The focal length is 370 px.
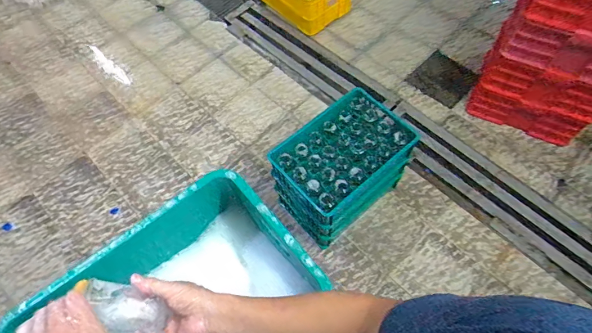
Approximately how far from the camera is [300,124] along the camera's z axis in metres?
1.98

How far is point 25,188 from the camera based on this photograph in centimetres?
181.1

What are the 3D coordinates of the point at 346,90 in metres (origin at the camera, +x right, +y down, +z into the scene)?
(0.287, -0.434, 2.105)

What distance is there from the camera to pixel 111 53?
2.37m

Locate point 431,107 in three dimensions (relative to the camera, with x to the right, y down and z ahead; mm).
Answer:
(767, -336, 2095)

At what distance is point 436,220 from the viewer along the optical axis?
1782 millimetres

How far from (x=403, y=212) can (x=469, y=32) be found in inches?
55.13

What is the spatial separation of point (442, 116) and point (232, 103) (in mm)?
1177

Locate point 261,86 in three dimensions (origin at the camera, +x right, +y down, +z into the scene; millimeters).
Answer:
(-208, -482, 2222)

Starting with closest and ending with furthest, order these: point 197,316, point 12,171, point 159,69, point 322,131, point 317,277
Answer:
point 197,316, point 317,277, point 322,131, point 12,171, point 159,69

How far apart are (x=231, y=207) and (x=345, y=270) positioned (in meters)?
0.89

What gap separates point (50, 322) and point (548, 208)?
2.31 m

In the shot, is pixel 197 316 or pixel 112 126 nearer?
pixel 197 316

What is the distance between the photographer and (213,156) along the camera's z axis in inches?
74.64

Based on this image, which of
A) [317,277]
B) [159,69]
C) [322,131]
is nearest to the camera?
[317,277]

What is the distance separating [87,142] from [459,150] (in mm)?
2008

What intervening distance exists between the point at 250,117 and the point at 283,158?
2.256 feet

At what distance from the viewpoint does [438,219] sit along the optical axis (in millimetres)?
1785

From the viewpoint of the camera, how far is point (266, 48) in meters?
2.25

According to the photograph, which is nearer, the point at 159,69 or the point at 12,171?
the point at 12,171

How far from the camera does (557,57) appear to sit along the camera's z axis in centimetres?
163.3

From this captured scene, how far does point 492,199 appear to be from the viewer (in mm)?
1910

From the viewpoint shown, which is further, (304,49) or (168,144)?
(304,49)
